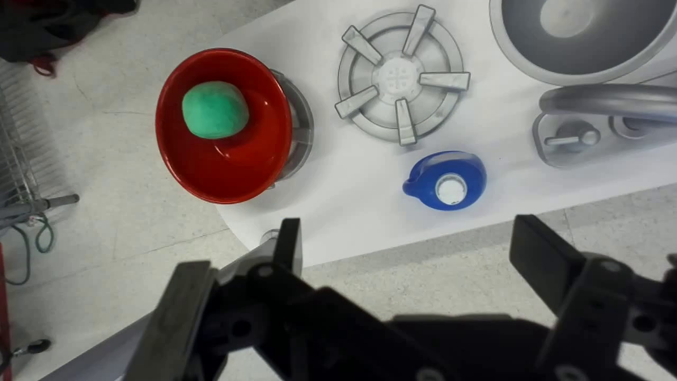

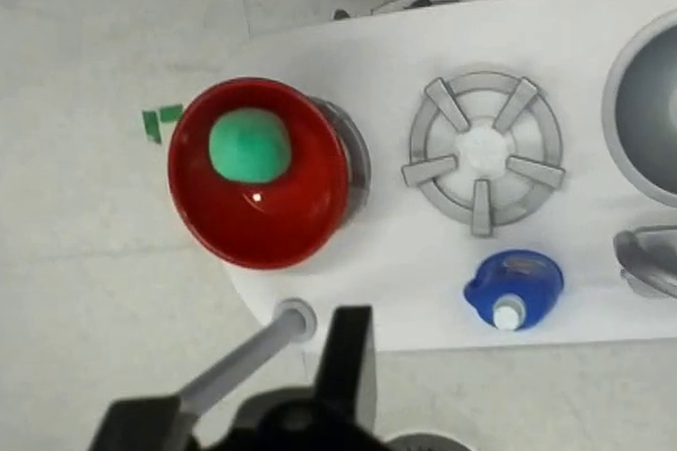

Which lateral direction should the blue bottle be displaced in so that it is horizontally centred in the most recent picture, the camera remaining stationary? left
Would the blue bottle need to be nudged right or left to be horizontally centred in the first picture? left
